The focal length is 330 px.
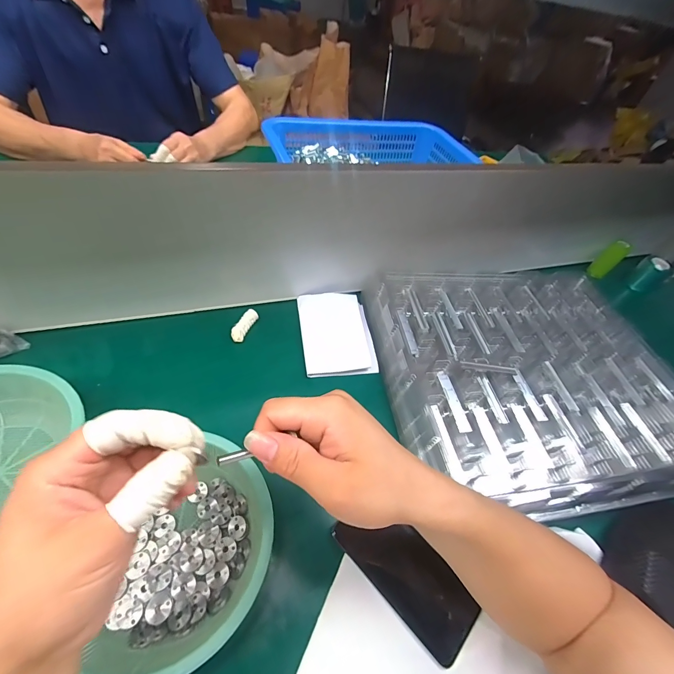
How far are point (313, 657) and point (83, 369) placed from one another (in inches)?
16.51

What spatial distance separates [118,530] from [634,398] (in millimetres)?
628

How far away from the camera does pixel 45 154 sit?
2.228ft

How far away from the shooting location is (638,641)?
23.8 cm

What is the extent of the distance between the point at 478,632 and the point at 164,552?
1.031 ft

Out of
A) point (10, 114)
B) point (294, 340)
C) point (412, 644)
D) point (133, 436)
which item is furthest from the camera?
point (10, 114)

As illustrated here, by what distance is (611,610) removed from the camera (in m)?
0.26

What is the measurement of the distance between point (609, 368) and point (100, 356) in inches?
29.18

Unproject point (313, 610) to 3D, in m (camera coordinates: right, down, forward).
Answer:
(-0.022, 0.262, 0.318)

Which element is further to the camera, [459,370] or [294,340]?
[294,340]

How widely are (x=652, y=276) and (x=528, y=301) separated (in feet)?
1.38

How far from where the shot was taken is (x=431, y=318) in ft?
1.72

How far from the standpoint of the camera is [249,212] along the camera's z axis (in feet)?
1.73

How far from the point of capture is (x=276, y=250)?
549 millimetres

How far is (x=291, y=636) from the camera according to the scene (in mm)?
304

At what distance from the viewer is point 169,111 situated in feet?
2.87

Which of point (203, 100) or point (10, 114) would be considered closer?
point (10, 114)

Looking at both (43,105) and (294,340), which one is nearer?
(294,340)

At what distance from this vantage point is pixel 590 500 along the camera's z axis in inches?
14.70

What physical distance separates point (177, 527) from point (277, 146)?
0.68 meters

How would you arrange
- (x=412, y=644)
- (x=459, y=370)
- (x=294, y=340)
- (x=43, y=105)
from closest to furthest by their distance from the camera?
1. (x=412, y=644)
2. (x=459, y=370)
3. (x=294, y=340)
4. (x=43, y=105)

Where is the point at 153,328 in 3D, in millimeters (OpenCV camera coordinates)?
(-275, -13, 499)

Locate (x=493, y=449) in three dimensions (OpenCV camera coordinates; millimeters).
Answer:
(188, 136, 399)
